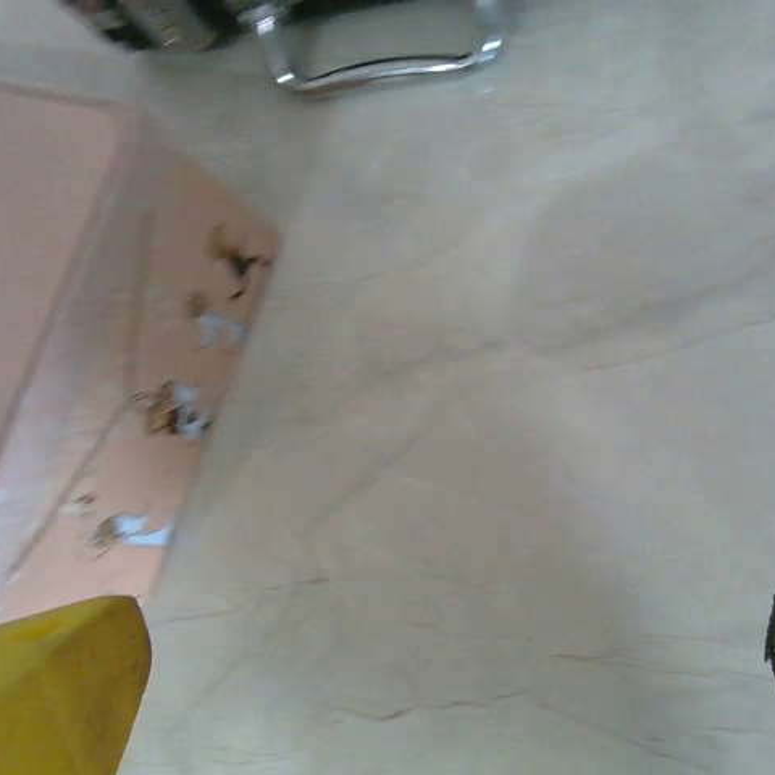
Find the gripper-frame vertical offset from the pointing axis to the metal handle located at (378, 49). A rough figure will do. Move the gripper 3 in up.
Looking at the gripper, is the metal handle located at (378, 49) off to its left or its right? Left for the metal handle located at (378, 49).
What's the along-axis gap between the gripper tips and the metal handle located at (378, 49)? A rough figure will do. Around 10 in forward.
